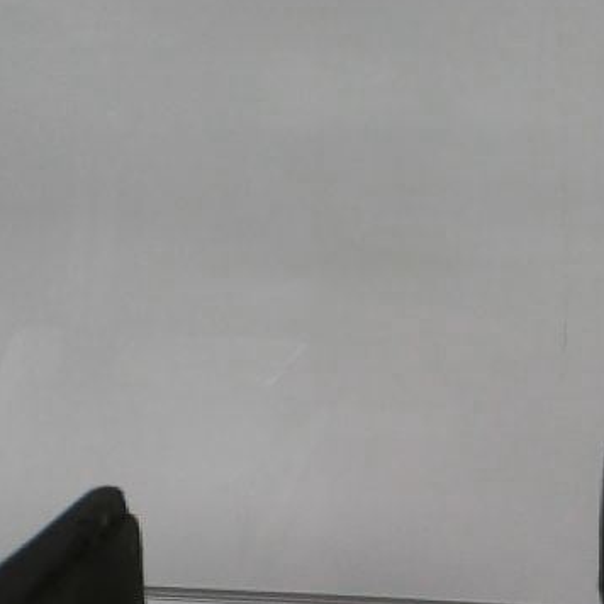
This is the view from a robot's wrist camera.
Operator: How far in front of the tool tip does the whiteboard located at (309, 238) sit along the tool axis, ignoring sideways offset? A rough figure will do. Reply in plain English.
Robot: In the gripper's forward direction, the gap from the tips to the whiteboard located at (309, 238) measures 0.22 m.
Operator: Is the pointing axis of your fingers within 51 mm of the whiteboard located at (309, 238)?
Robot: Yep
